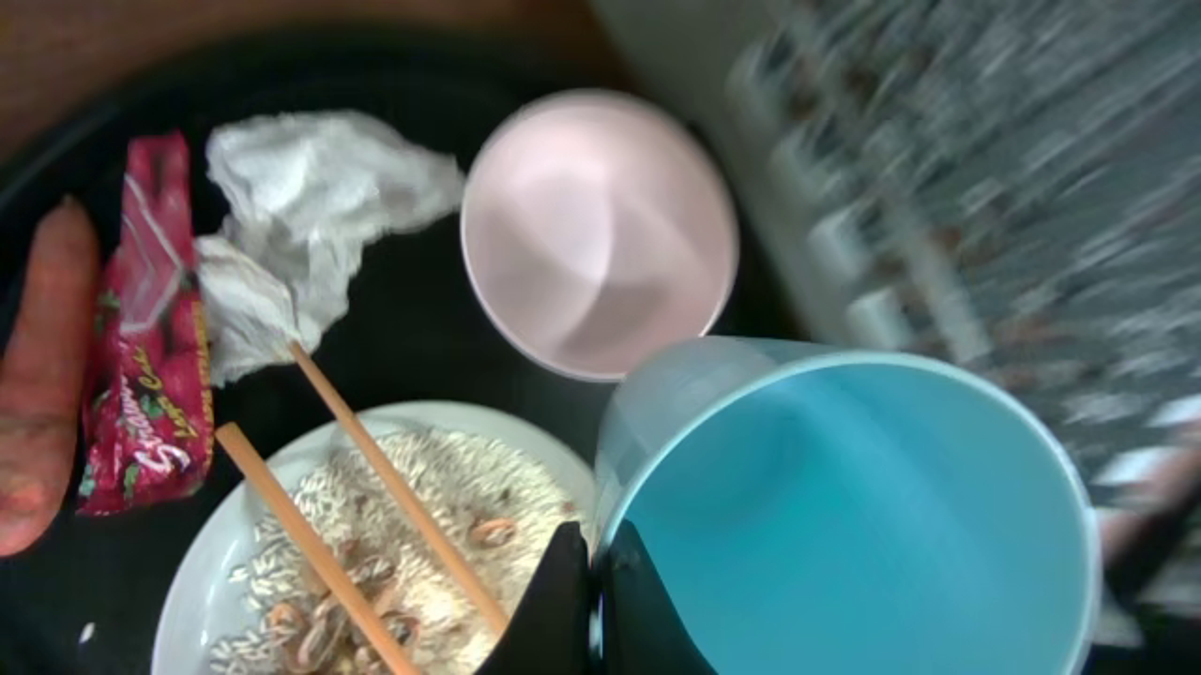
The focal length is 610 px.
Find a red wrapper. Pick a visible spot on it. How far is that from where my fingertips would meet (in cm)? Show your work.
Where the fingertips would meet: pixel (595, 554), depth ≈ 9.5 cm
Red wrapper: pixel (147, 396), depth ≈ 21.9 cm
Ahead = object depth − fingertip depth = 21.9 − 9.5 = 12.4 cm
Right of the fingertips ≈ -16.4 cm
Down from the fingertips ≈ -1.3 cm
Distance = √(ahead² + right² + down²) = √(12.4² + (-16.4)² + (-1.3)²) = 20.6 cm
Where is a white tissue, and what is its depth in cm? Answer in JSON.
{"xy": [327, 180], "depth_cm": 25.1}
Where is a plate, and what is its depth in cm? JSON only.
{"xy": [207, 615], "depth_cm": 23.1}
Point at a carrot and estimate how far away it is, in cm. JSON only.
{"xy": [44, 364], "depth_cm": 21.2}
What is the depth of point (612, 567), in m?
0.076
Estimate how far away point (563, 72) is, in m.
0.292
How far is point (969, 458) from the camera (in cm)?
11.5
